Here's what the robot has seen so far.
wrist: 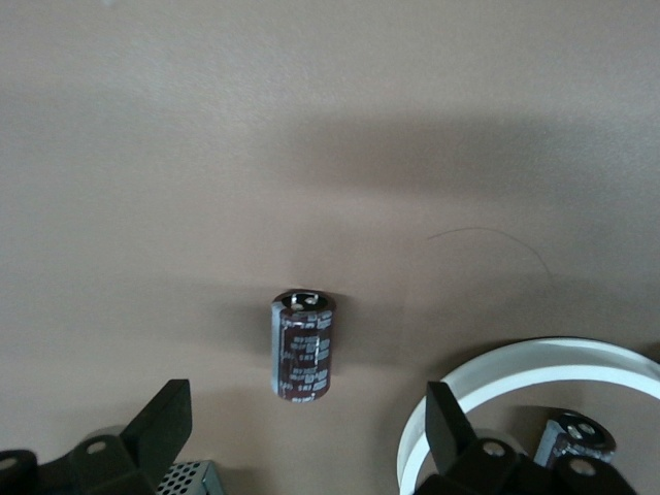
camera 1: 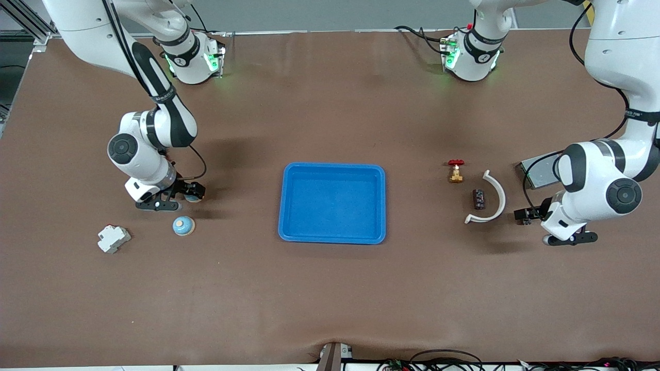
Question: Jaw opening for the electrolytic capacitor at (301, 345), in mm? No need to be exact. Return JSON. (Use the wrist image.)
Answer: {"answer_mm": 27}

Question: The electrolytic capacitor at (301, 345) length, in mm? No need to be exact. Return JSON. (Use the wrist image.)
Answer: {"answer_mm": 54}

